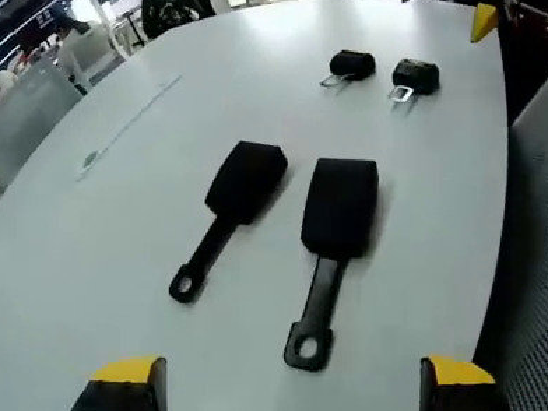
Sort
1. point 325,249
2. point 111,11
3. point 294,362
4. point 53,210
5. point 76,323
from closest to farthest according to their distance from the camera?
point 294,362, point 325,249, point 76,323, point 53,210, point 111,11

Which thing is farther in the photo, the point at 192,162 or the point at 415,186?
the point at 192,162

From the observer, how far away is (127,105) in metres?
0.533

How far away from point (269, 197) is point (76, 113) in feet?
2.492

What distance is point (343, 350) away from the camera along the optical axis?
167 mm

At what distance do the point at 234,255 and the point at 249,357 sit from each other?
8.4 cm

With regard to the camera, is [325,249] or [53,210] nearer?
[325,249]

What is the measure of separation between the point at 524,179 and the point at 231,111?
345mm

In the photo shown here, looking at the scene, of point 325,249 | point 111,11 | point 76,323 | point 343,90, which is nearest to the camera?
point 325,249

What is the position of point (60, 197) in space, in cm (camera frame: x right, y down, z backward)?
(-36.6, -1.7, -41.3)

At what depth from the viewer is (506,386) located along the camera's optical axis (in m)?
0.110

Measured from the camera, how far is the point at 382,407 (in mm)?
137

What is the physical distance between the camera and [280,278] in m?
0.211

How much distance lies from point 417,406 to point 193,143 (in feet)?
1.144

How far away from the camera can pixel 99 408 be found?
0.062m

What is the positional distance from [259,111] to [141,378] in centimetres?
32.2

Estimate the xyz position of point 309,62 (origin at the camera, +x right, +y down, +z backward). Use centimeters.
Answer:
(5.0, -21.0, -39.6)

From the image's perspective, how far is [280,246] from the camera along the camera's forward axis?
227 millimetres

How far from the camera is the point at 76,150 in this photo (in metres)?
0.507

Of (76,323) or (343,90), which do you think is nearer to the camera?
(76,323)

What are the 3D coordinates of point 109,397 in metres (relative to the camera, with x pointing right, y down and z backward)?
(-0.053, 0.059, -0.068)

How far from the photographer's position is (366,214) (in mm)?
198

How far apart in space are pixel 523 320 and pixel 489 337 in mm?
26
